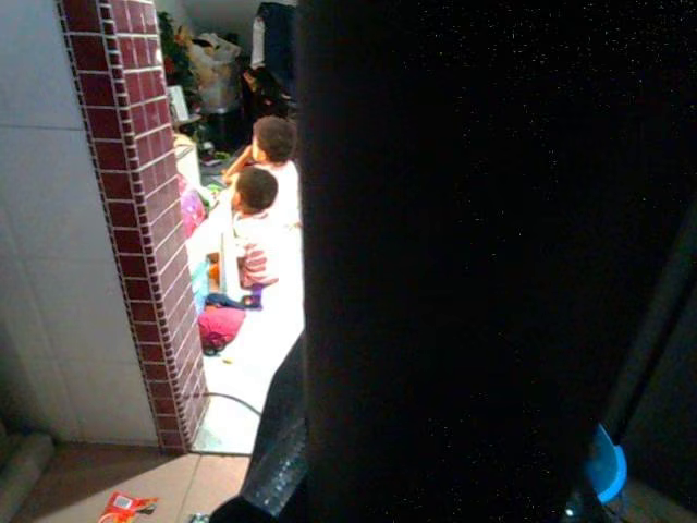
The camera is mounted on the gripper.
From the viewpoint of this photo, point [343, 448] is 3 inches away.
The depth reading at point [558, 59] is 2 inches.
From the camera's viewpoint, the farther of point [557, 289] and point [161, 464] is point [161, 464].
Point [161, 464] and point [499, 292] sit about 45 inches from each other.
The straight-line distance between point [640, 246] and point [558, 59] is 1 inch.
